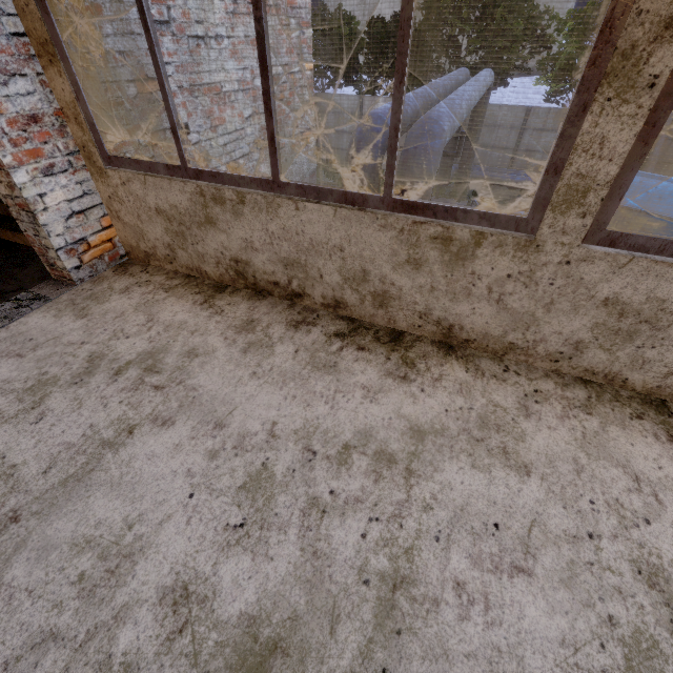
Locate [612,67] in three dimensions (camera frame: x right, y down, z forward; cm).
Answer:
(102, -99, 125)

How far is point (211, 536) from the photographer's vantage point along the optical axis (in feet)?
4.63

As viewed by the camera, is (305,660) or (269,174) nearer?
(305,660)

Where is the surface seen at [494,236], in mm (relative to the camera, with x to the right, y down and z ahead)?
(831, -528, 1768)

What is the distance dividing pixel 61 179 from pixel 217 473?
8.20 feet

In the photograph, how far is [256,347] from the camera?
2.27 meters

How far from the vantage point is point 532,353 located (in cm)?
211

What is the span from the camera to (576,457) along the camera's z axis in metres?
1.68

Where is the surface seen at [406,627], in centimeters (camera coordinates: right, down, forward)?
(25, 104, 120)

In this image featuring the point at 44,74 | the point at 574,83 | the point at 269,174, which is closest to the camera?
the point at 44,74

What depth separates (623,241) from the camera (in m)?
1.58

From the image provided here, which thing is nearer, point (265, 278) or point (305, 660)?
point (305, 660)

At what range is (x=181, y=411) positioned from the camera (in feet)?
6.16

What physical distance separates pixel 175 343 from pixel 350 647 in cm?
191

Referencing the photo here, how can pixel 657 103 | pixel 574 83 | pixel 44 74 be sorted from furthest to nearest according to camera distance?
pixel 574 83 > pixel 44 74 > pixel 657 103

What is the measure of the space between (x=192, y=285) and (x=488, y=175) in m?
17.7

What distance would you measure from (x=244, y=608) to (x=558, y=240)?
2103 mm

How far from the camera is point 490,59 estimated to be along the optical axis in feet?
59.1

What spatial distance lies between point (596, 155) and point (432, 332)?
1.24 metres

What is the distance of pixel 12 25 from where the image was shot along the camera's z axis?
6.71ft

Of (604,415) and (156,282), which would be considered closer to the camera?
(604,415)

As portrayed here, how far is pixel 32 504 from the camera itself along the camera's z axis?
1505 mm

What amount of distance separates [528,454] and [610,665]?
2.50 feet
